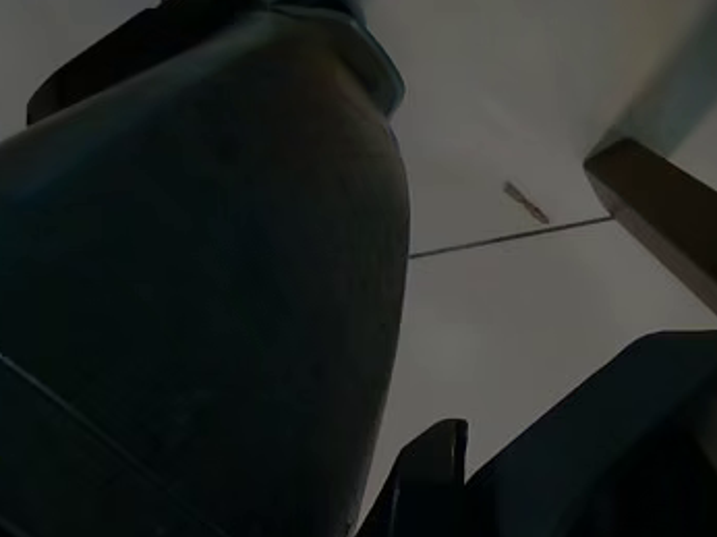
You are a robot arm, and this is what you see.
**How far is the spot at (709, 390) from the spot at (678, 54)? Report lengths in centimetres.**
54.3 cm

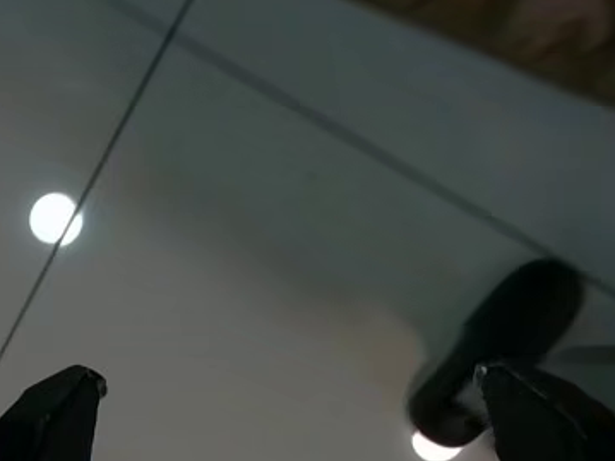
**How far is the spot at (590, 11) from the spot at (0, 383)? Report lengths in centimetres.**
61.2 cm

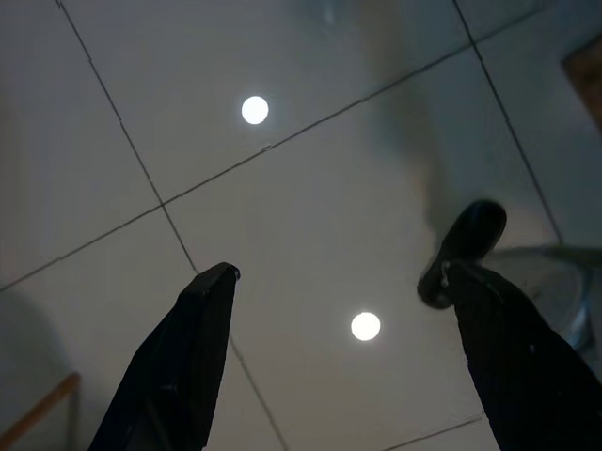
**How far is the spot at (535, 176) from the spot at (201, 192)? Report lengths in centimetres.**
54.3 cm

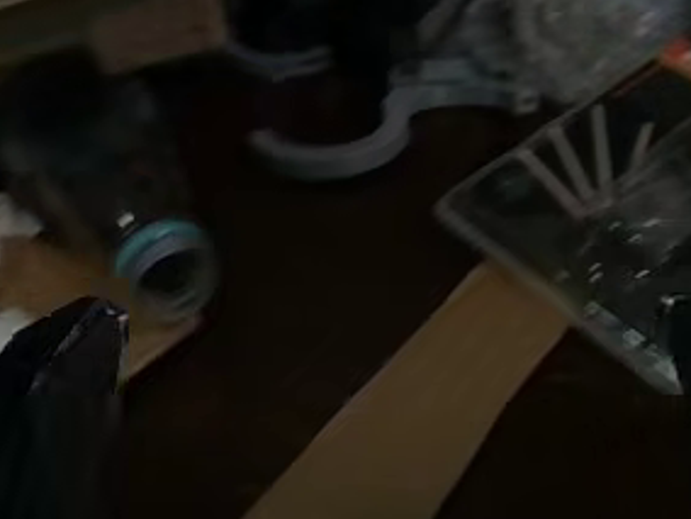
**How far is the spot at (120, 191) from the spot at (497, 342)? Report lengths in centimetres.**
12.9 cm

